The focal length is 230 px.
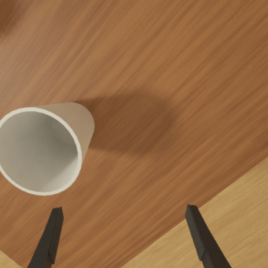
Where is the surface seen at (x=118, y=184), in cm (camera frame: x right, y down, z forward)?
(-2.0, 6.4, 29.6)

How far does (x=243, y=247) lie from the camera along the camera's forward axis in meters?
1.164

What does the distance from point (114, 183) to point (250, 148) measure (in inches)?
6.45

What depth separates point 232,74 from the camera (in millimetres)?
249

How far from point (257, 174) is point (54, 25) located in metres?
1.054

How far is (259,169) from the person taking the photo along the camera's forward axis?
1.043 metres

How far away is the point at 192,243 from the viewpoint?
1178 mm

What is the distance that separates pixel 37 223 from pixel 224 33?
33.0cm

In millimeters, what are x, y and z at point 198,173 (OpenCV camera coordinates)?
(77, 48, 285)

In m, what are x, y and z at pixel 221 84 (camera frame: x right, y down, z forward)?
(0.091, -0.052, 0.253)

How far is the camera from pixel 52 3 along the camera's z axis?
23.9 cm

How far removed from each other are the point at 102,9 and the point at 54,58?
0.242ft

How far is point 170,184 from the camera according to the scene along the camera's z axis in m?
0.291

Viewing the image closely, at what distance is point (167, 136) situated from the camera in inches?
10.76

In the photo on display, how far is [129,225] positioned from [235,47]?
246mm

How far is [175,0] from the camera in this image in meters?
0.232

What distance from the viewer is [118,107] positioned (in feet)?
0.876
